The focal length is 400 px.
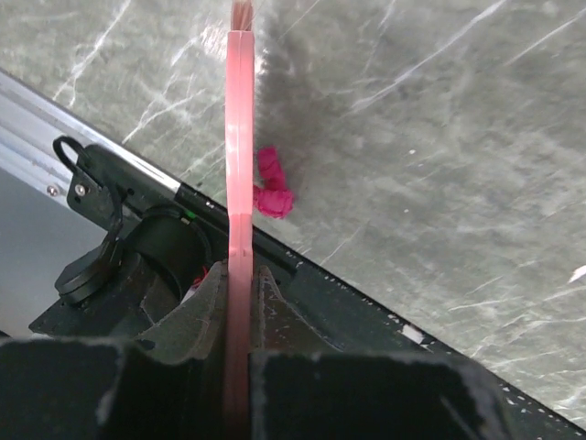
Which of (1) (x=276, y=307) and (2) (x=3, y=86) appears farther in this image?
(2) (x=3, y=86)

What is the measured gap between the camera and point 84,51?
27.0 cm

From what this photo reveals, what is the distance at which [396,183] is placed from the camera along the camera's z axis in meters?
0.279

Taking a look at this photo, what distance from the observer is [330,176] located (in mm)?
285

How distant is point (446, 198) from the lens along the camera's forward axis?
0.278 m

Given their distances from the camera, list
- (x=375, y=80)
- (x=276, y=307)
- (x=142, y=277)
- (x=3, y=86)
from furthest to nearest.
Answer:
(x=3, y=86) → (x=375, y=80) → (x=142, y=277) → (x=276, y=307)

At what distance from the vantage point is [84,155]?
303 mm

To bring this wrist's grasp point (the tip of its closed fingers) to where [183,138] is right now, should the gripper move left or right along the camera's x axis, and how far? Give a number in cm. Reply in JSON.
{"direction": "left", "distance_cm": 6.4}

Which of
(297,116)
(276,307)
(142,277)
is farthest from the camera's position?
(297,116)

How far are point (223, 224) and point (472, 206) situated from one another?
18.4 centimetres

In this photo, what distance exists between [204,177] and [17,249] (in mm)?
244

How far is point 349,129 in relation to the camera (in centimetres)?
26.5

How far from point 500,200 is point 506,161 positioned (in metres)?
0.027

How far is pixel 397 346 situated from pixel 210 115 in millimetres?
252

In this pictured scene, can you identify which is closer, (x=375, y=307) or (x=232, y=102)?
(x=232, y=102)

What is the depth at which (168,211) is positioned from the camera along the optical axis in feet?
1.005

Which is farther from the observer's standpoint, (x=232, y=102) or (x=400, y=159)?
(x=400, y=159)

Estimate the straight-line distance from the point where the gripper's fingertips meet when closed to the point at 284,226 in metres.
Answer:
0.168

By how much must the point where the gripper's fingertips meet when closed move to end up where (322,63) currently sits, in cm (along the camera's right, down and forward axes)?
(3.6, -11.5, 9.8)

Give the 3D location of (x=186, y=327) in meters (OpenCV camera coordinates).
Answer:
(-0.023, 0.023, 0.084)

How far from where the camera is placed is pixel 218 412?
0.061 meters

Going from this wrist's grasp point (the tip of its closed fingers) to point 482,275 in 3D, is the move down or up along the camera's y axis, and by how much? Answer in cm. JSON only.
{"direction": "down", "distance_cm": 2.3}

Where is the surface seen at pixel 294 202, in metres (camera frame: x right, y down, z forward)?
(0.000, -0.013, 0.302)

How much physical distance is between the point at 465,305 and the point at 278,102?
0.214 metres

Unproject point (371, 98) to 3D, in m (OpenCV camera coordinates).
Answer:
(0.049, -0.076, 0.252)

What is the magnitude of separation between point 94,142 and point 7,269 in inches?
8.67

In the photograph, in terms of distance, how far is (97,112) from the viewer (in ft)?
0.960
